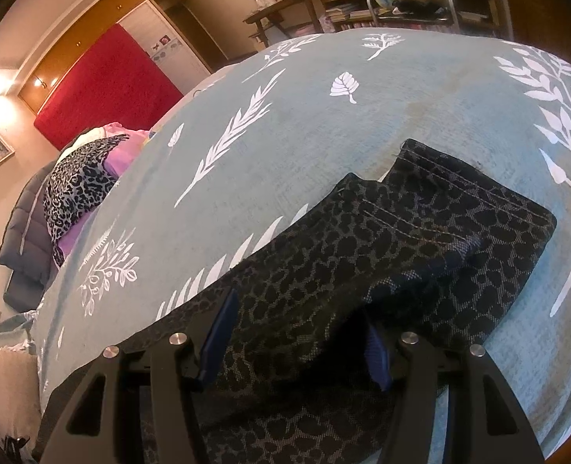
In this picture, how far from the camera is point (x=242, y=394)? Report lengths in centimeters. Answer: 10.4 cm
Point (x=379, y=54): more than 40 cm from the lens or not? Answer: No
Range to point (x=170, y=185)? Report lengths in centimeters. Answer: 35.3 cm
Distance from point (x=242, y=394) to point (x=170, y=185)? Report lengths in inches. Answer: 13.3 in
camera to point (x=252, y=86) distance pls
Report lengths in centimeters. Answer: 41.2 cm
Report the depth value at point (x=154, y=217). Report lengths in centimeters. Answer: 32.5 cm
